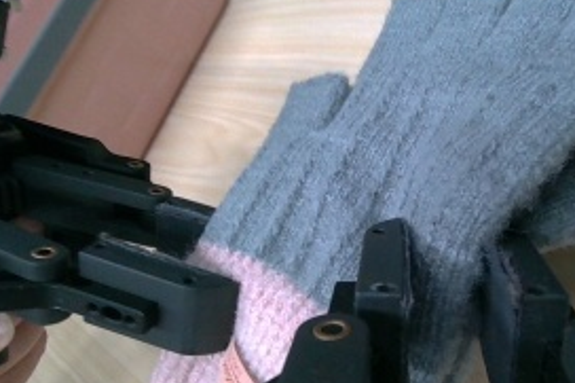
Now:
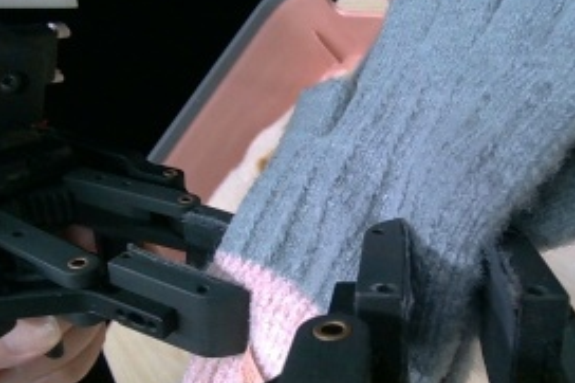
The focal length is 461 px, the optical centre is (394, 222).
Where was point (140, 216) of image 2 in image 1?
moved
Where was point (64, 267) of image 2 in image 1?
moved
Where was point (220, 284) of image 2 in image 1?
moved
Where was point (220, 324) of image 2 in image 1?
moved
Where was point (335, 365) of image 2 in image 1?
on the gripper
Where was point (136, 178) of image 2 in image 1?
moved
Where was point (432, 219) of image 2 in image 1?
moved
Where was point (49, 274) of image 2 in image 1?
moved
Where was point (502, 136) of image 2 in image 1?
moved
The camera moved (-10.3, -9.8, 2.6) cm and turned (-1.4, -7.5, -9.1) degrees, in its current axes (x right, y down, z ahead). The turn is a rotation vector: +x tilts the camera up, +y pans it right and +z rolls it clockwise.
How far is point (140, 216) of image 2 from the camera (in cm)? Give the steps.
Same point in image 1: it moved, so can't triangulate
Depth by eye ≈ 17.2 cm
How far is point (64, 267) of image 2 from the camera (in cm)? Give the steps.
Same point in image 1: it moved, so can't triangulate
Depth by eye ≈ 12.3 cm
